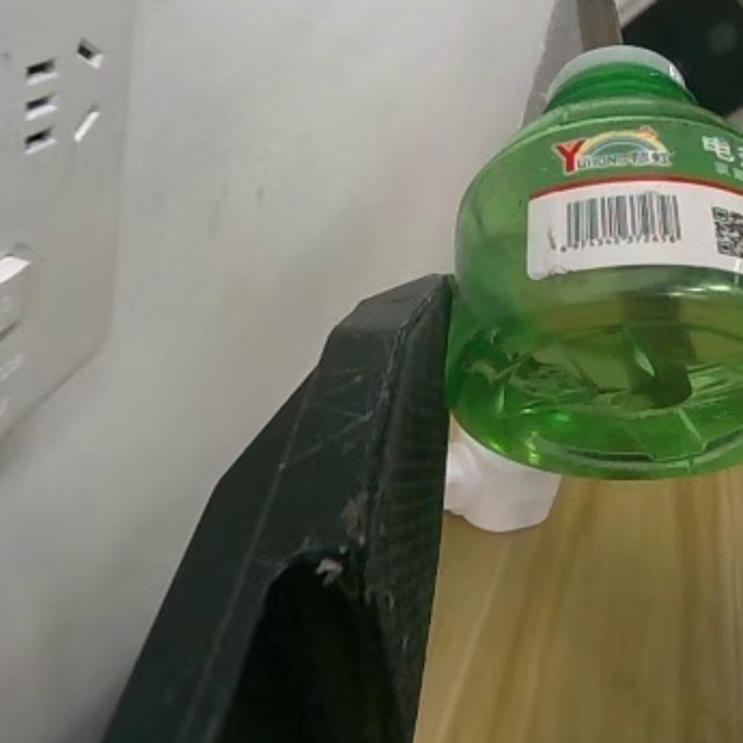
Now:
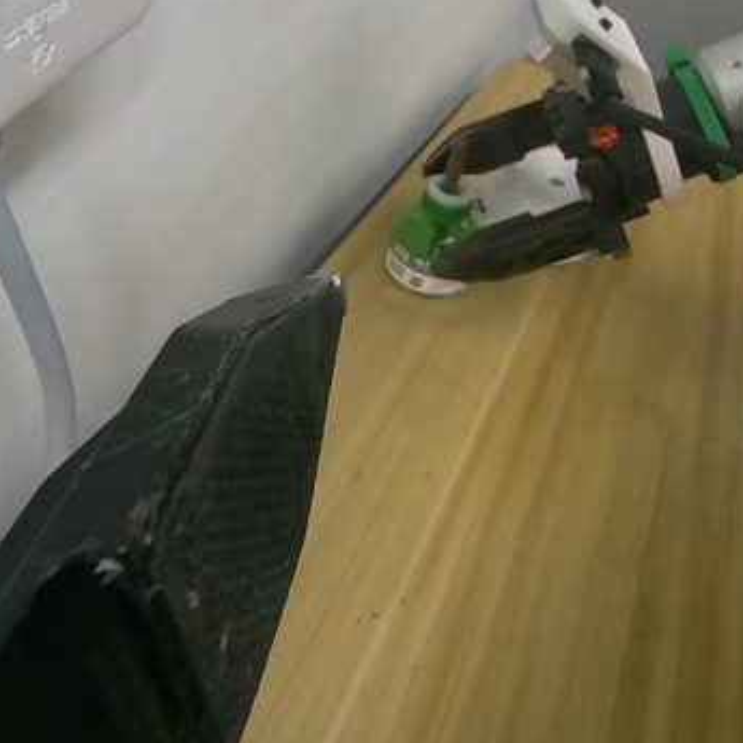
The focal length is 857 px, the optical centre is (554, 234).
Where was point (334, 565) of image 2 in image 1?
out of view
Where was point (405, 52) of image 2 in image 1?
hidden
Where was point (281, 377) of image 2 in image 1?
on the gripper
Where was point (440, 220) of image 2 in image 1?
hidden
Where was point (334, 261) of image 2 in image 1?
hidden
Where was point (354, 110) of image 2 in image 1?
hidden
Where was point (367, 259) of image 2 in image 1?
hidden
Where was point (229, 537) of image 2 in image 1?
on the gripper
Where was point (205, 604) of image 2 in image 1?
on the gripper
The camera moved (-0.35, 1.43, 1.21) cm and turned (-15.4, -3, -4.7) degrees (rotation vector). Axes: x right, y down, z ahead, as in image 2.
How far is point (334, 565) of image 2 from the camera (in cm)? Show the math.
In image 1: out of view, so can't triangulate
Estimated depth ≈ 29.6 cm
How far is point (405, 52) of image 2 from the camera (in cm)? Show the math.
In image 1: hidden, so can't triangulate
Estimated depth ≈ 46.7 cm
